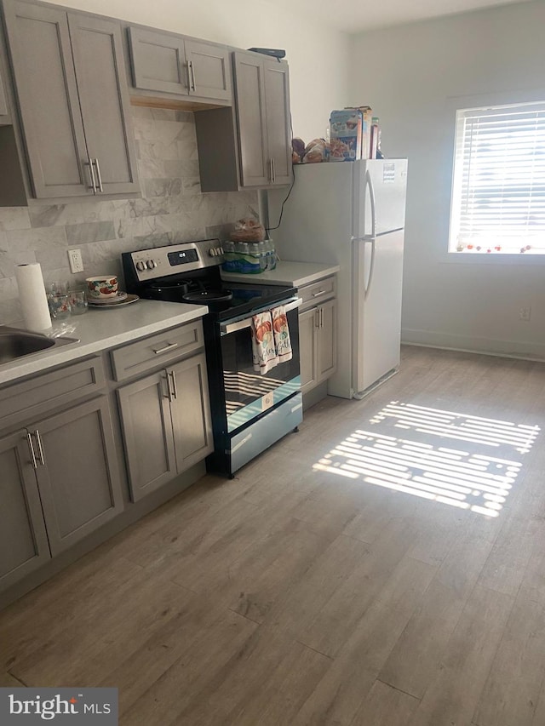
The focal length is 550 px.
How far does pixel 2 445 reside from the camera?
1.83m

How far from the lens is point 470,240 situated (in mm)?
4594

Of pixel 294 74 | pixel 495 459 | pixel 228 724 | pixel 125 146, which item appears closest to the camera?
pixel 228 724

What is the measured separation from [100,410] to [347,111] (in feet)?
8.06

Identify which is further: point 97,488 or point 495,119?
point 495,119

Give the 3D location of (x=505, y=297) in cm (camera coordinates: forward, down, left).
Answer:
(448, -53, -189)

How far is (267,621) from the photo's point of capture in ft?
6.36

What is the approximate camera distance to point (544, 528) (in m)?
2.38

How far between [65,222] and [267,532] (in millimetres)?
1726

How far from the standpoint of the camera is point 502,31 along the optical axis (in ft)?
13.1

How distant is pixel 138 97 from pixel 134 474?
1.75 m

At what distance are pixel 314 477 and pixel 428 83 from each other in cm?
336

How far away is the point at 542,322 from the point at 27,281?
150 inches

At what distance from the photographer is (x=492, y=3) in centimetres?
389

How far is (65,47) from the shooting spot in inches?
85.2

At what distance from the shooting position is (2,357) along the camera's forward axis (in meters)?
2.22

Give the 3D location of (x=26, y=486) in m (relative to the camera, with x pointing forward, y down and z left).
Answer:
(1.94, 0.43, 0.86)

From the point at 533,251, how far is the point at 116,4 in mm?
3349

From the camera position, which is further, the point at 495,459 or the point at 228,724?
the point at 495,459

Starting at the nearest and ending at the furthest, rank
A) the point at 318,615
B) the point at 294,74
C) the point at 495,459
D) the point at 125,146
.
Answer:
the point at 318,615 → the point at 125,146 → the point at 495,459 → the point at 294,74

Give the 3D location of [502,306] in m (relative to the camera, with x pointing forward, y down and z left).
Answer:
(4.50, -0.46, -1.88)

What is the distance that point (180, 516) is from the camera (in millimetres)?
2578
